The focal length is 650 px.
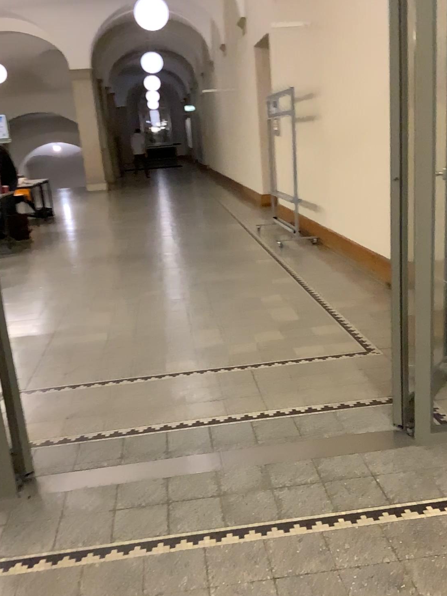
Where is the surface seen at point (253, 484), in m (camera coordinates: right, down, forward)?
(0.12, 0.73, 2.52)

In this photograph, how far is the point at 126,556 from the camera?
2129mm

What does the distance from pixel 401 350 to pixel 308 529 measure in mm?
858

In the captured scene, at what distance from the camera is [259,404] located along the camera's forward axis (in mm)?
3233

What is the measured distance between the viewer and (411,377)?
264cm

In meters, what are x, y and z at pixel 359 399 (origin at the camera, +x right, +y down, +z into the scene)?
(0.68, 0.50, 3.19)

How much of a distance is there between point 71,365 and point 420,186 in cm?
248

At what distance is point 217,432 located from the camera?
9.78 feet

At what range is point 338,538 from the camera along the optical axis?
6.99 ft

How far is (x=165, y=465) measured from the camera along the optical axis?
8.88ft

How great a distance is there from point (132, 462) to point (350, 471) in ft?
3.03

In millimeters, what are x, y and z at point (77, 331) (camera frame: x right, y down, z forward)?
(-1064, 250, 4720)

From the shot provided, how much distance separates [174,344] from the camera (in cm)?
427

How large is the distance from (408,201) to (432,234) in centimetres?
16

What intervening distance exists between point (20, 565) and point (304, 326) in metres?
2.67

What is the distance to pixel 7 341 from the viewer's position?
258 cm

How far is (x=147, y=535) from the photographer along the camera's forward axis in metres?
2.23
